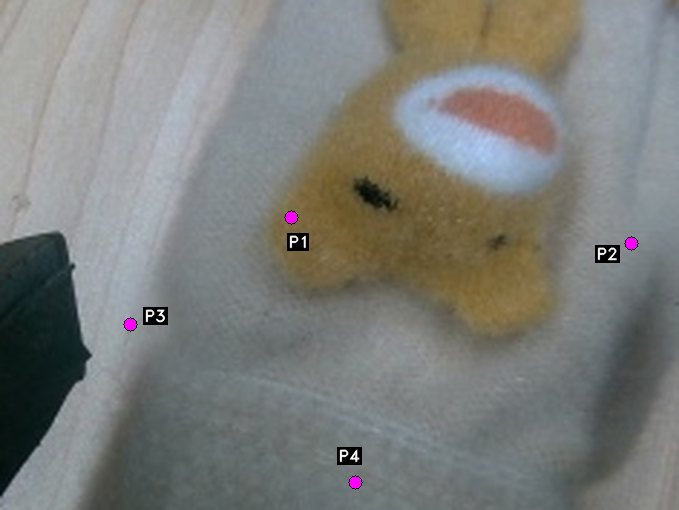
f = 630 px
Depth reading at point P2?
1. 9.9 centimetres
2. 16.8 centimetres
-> 1.
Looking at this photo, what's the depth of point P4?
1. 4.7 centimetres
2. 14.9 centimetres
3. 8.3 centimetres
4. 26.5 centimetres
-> 3.
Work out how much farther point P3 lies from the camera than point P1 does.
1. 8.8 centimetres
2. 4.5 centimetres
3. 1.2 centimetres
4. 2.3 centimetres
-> 2.
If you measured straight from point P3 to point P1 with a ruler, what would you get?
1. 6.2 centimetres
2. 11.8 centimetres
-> 1.
